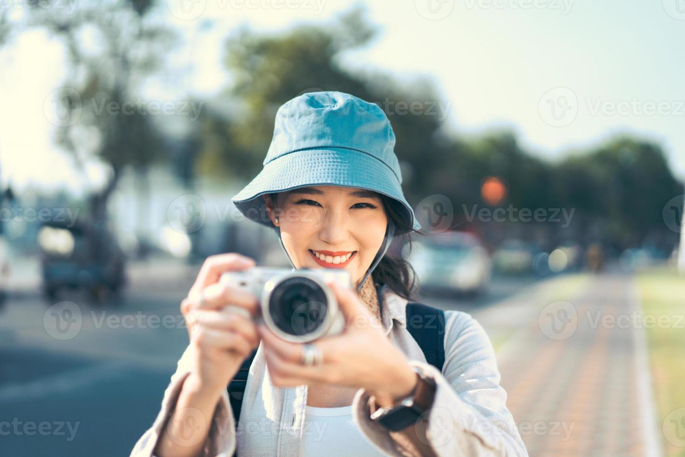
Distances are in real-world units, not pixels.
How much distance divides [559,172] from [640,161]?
15075 millimetres

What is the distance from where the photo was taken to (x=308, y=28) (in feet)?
81.6

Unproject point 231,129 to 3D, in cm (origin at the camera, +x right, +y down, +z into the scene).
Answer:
(-409, -366, 2508)

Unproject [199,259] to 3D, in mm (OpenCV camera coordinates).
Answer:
(-5849, 1265, 27703)

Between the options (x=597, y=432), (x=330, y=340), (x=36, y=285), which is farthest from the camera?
(x=36, y=285)

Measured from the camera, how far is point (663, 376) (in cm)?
822

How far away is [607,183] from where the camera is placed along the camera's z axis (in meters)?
61.2

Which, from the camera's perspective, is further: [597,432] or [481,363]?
[597,432]

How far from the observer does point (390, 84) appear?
88.1 feet

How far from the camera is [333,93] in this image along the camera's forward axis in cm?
196

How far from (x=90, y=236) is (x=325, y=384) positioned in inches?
605

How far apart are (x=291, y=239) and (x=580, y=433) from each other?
15.9 feet

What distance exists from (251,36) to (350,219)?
2257cm

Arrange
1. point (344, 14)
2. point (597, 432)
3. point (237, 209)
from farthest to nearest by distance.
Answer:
point (344, 14) → point (597, 432) → point (237, 209)

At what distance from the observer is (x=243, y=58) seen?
77.9ft

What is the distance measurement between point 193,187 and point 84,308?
14534mm

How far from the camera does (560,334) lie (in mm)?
12406

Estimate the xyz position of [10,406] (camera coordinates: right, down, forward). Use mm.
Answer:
(-3230, 1734, 6602)

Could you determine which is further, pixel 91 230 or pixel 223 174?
pixel 223 174

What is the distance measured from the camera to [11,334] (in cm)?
1096

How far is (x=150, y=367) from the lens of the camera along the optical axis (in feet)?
27.8

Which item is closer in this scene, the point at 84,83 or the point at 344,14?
the point at 84,83

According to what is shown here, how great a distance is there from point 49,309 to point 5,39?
21.5ft
